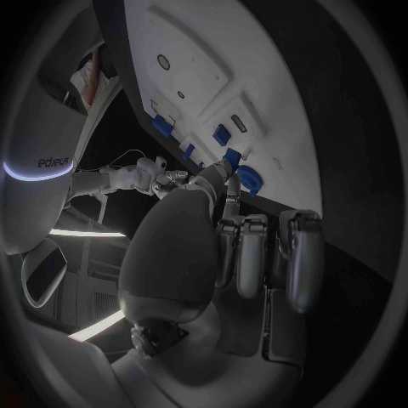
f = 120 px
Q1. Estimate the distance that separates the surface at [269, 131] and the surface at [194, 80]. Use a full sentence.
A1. distance from the surface at [269, 131] to the surface at [194, 80] is roughly 4.1 in

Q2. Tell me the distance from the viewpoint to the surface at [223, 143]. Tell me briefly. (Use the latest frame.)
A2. The surface at [223, 143] sits 6.4 in from the camera.

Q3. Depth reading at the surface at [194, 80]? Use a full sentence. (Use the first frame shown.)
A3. The surface at [194, 80] appears at a camera distance of 4.3 in.

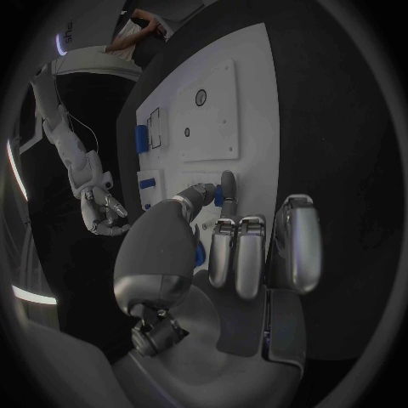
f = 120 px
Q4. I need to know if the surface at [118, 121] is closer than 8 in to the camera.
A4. No

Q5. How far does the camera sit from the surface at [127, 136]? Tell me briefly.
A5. The surface at [127, 136] sits 14.9 in from the camera.

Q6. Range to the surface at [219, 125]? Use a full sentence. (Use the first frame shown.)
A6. The estimated depth of the surface at [219, 125] from the camera is 6.2 in.

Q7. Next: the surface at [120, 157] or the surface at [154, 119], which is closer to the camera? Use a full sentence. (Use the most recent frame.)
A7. Out of the surface at [120, 157] and the surface at [154, 119], closest to the camera is the surface at [154, 119].

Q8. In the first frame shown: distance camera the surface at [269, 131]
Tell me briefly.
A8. The surface at [269, 131] sits 4.5 in from the camera.

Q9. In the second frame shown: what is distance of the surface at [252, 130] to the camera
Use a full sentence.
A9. Seen from the camera, the surface at [252, 130] lies at a depth of 4.9 in.

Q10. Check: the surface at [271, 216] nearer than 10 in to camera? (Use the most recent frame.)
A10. Yes

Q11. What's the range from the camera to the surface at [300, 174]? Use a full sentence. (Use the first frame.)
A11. The camera is separated from the surface at [300, 174] by 4.9 in.

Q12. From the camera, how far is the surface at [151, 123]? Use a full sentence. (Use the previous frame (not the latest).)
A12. The surface at [151, 123] has a depth from the camera of 16.2 in.

